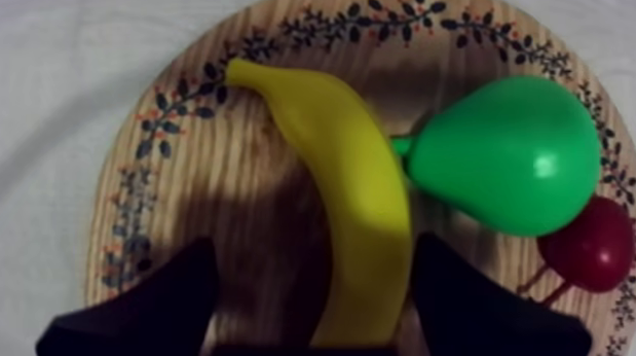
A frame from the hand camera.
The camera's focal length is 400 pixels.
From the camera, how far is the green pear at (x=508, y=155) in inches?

Approx. 4.8 in.

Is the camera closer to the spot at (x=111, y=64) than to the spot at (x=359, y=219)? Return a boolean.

False

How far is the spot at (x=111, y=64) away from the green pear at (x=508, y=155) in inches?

Approx. 6.7 in.

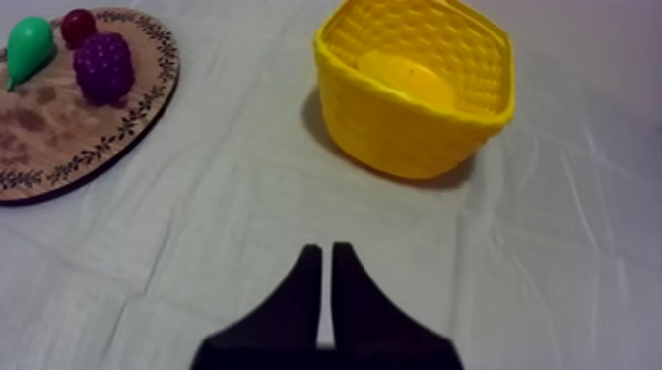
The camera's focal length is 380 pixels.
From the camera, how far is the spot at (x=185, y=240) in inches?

Approx. 11.0 in.

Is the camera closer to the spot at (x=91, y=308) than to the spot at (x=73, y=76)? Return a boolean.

True

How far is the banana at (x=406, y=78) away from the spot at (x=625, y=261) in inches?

Approx. 13.9 in.

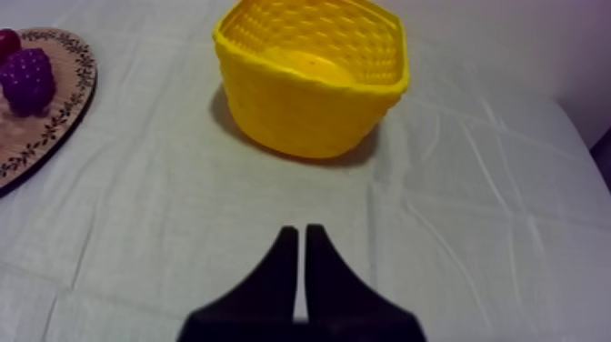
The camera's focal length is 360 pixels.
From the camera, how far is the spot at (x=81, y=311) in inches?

Approx. 7.8 in.

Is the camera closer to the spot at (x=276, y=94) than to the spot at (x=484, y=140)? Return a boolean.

True

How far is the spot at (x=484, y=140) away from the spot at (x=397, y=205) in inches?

Approx. 8.4 in.

